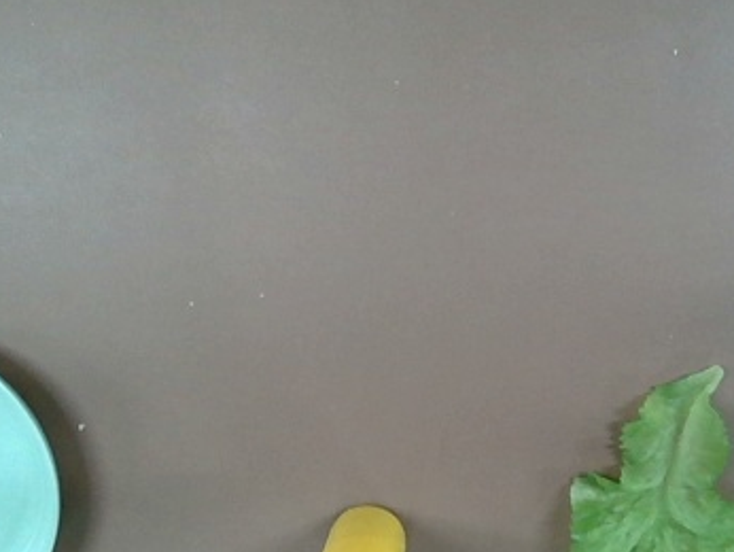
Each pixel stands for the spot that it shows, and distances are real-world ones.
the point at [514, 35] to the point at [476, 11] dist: 25 millimetres
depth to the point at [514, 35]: 463 millimetres
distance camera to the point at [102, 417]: 516 millimetres
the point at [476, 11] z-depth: 464 millimetres
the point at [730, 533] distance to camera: 462 millimetres
